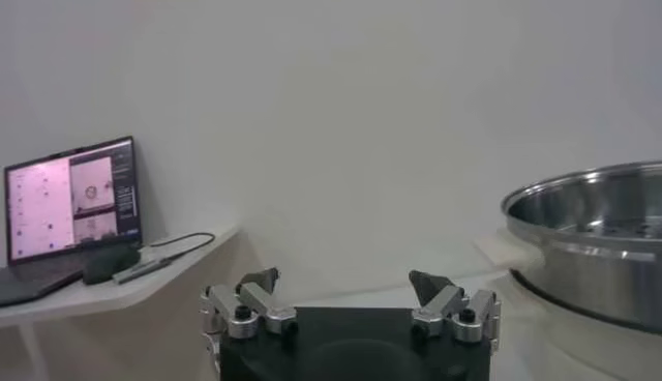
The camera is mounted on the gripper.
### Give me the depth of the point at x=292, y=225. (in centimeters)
76.4cm

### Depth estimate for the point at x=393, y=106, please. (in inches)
27.4in

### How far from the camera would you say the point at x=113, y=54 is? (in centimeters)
78.1cm

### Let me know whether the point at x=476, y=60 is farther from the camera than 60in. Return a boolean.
false

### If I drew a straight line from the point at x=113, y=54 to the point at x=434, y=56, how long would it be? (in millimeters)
722mm

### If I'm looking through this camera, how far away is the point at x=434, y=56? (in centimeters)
67.0cm

